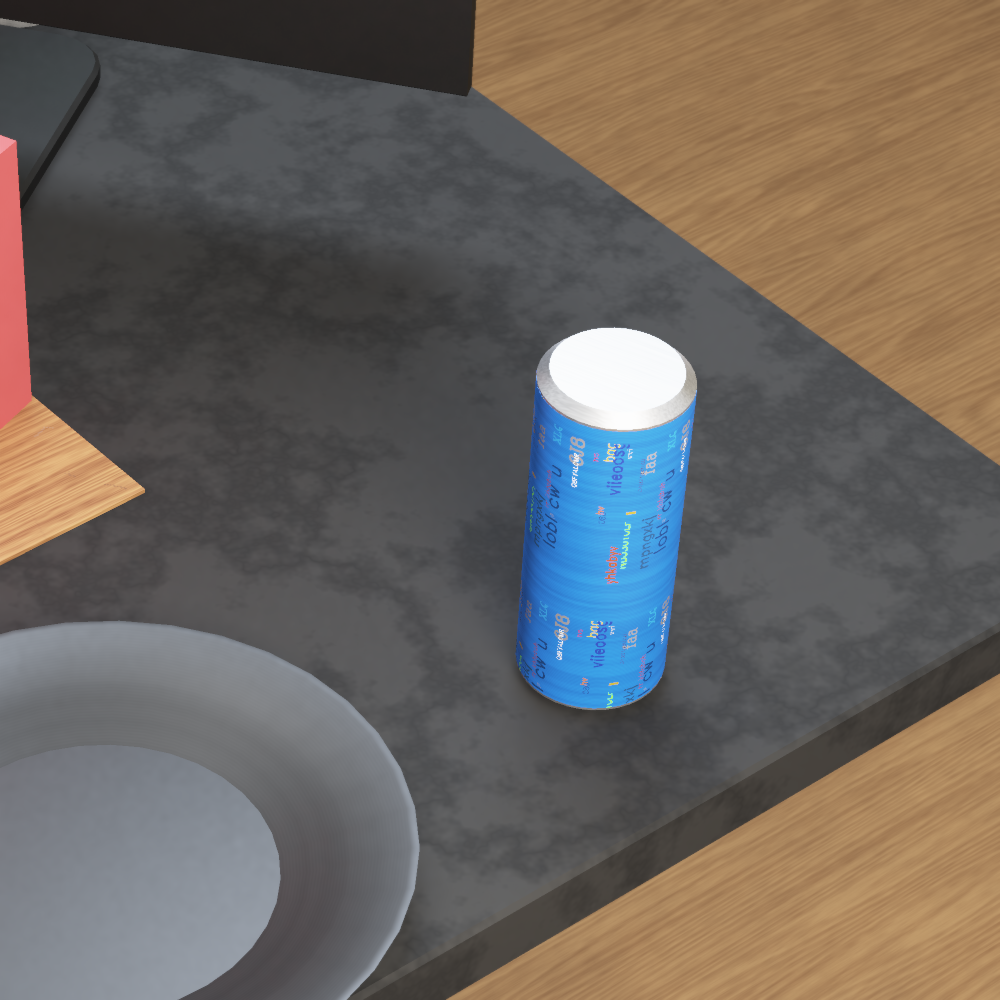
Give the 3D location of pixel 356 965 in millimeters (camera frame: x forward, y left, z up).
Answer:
(967, 45, -145)

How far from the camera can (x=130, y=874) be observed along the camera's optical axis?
101.1cm

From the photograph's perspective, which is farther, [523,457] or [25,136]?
[25,136]

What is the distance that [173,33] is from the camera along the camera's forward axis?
1265mm

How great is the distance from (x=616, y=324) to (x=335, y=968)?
37.6 centimetres

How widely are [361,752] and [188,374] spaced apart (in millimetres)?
237

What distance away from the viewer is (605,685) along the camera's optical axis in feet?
3.522

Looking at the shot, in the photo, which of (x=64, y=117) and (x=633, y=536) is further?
(x=64, y=117)

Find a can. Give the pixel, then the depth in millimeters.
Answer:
(603, 516), 1023 millimeters

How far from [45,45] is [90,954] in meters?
0.529

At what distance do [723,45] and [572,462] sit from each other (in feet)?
5.870

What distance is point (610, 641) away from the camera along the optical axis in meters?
1.060

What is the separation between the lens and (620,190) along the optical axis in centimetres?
257.0

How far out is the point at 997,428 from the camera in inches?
92.65

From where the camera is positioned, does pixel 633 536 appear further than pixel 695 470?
No

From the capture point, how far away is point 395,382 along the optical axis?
1222 mm

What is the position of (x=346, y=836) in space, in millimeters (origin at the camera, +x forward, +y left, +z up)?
(1017, 50, -110)

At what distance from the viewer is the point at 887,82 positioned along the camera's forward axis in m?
2.718
